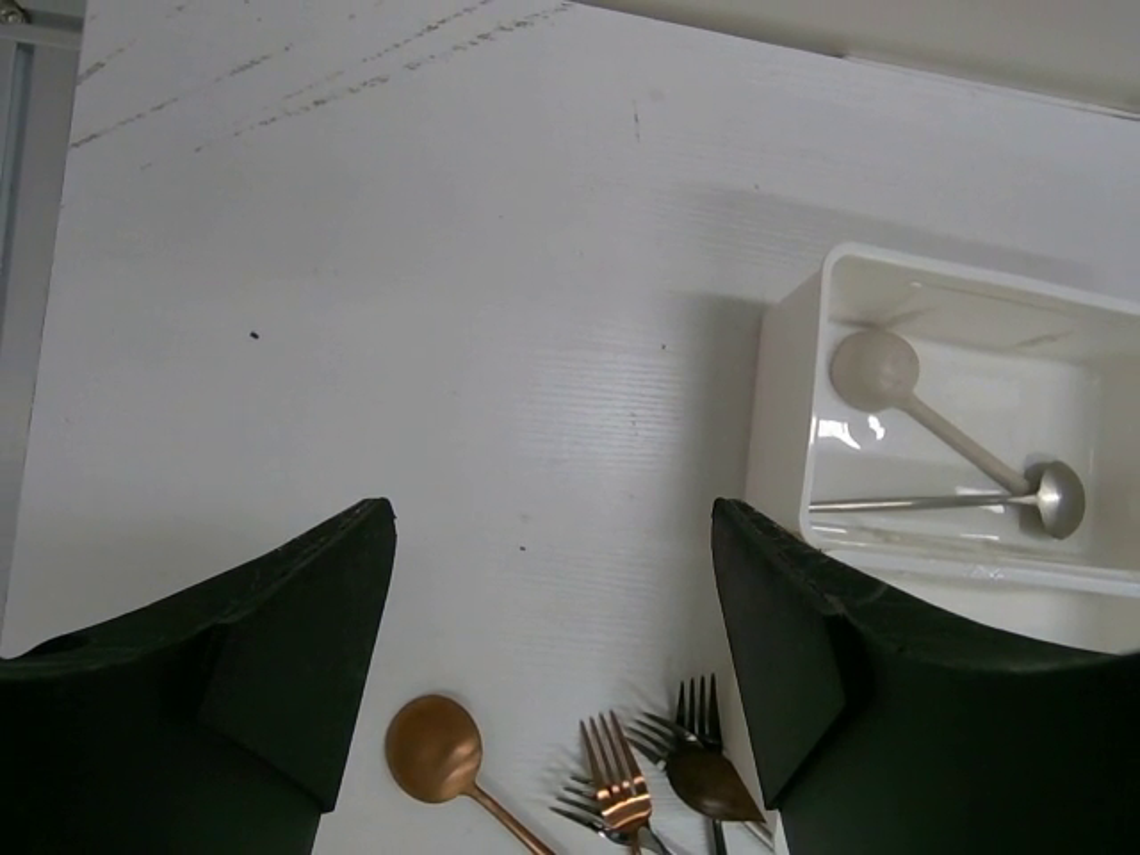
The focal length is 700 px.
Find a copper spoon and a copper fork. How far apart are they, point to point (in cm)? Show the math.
Copper spoon: at (433, 743), depth ≈ 35.5 cm
Copper fork: at (624, 800), depth ≈ 37.5 cm
Difference across the image ≈ 10.7 cm
Depth difference = 37.5 − 35.5 = 2.0 cm
Total distance = √(difference across the image² + depth difference²) = √(10.7² + 2.0²) = 10.9 cm
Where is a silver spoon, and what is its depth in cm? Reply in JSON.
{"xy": [1058, 497], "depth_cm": 43.1}
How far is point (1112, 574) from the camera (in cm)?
35.8
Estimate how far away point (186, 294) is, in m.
0.355
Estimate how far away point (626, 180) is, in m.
0.401
